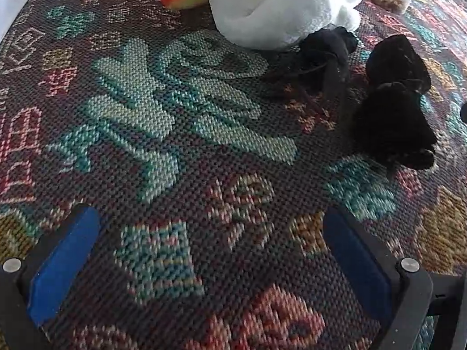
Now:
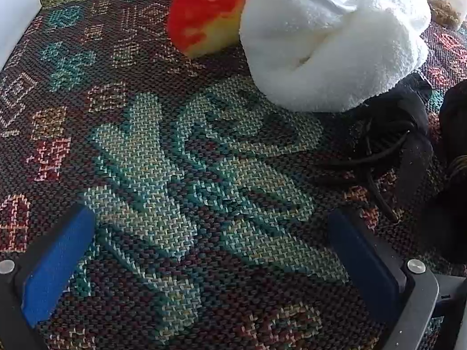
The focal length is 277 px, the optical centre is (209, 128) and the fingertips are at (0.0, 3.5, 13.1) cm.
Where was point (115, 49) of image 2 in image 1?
[110, 11]
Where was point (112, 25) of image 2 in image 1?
out of view
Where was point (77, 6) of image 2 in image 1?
out of view
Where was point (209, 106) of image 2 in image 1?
[183, 47]
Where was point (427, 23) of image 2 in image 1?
out of view
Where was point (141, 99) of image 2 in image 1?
[132, 42]
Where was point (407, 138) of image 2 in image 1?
[329, 63]
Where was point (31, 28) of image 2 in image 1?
out of view
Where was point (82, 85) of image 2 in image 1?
[85, 33]
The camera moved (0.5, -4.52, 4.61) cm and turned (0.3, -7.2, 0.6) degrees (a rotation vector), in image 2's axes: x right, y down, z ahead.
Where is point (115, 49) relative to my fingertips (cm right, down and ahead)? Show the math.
In image 1: (110, 11)
Lens distortion: too large to triangulate
Estimated depth ≈ 17.6 cm
Right of the camera ≈ -6.4 cm
Down from the camera ≈ -5.4 cm
From the fingertips = (right, down, depth) - fingertips = (-6.4, -5.4, 17.6) - (0.0, 3.5, 13.1) = (-6.4, -8.9, 4.5) cm
Would the fingertips close on that exact spot? no
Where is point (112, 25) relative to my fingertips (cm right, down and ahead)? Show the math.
In image 1: out of view, so can't triangulate
Estimated depth ≈ 19.5 cm
Right of the camera ≈ -7.6 cm
Down from the camera ≈ -8.1 cm
From the fingertips = (right, down, depth) - fingertips = (-7.6, -8.1, 19.5) - (0.0, 3.5, 13.1) = (-7.6, -11.6, 6.4) cm
Would the fingertips close on that exact spot? no
